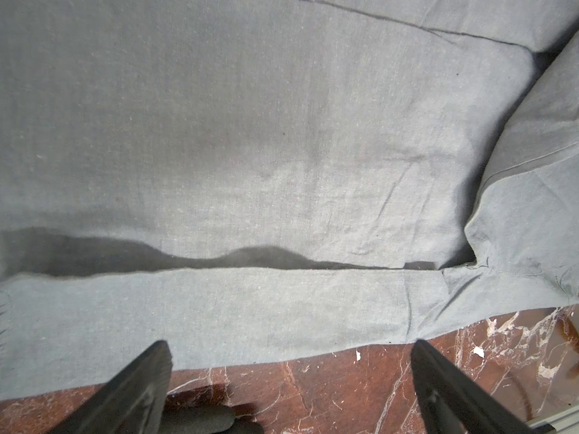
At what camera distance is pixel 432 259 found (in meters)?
0.237

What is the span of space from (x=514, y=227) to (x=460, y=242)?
0.208 ft

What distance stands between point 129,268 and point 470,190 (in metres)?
0.289

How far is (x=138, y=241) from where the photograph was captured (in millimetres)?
154

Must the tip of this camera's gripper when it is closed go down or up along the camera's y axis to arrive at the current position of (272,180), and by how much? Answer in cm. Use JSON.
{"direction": "up", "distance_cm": 7.5}

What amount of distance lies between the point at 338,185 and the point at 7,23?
0.198 metres

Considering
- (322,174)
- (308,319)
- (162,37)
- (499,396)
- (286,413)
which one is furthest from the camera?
(499,396)

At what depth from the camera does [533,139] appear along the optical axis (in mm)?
203

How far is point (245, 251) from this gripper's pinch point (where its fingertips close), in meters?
0.092

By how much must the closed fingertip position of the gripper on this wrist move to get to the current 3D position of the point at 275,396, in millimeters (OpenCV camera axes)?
(-12, 101, 126)

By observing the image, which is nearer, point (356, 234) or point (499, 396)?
point (356, 234)

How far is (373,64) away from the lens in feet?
0.575

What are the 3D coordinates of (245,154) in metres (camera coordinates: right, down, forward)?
(-0.029, -0.039, 0.163)

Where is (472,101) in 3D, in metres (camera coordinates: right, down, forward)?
(0.153, -0.090, 0.202)

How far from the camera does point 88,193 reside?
14.1 cm

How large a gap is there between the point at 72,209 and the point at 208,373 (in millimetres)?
144

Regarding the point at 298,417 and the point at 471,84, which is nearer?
the point at 471,84

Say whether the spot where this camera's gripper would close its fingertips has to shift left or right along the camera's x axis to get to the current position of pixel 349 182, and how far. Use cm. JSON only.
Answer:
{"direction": "right", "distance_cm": 4.6}

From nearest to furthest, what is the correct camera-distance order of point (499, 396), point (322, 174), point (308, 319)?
point (322, 174), point (308, 319), point (499, 396)

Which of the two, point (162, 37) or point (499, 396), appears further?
point (499, 396)

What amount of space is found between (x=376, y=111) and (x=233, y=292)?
0.164 metres

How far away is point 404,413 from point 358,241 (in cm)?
22.9

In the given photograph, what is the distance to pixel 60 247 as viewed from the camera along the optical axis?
0.142 meters

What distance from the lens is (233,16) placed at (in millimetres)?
146

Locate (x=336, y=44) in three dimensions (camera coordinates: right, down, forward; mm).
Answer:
(32, -110, 166)

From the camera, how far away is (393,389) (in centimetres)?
27.1

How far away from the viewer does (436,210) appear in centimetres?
22.2
